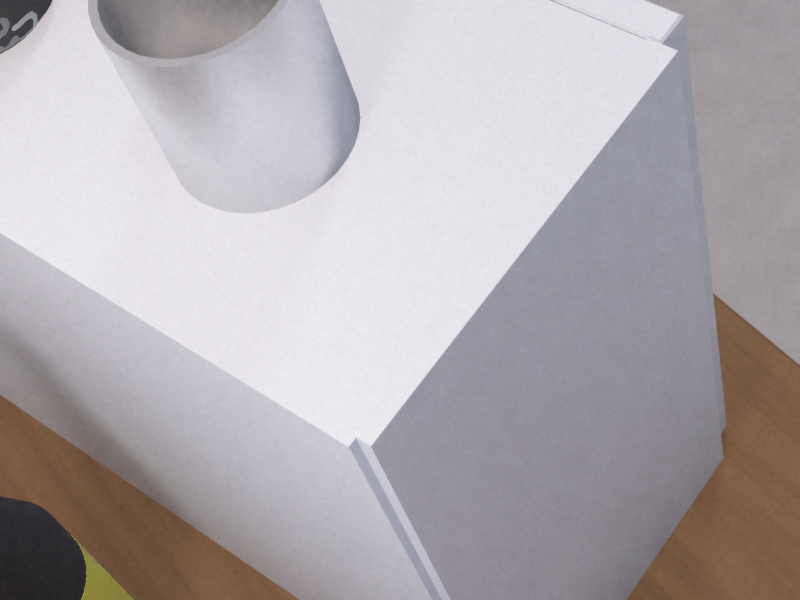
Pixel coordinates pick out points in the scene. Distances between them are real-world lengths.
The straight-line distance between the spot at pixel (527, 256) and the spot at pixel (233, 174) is 0.10 metres.
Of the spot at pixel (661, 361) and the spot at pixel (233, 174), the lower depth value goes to the spot at pixel (233, 174).
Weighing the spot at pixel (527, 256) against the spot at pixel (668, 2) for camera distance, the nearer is the spot at pixel (527, 256).
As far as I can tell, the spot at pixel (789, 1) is 2.07 metres from the camera.
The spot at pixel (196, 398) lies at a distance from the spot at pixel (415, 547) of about 0.09 metres.
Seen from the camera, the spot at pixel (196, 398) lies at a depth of 0.56 metres.
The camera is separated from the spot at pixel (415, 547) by 0.54 metres.
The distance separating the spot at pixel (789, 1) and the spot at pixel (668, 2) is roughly 0.16 metres.
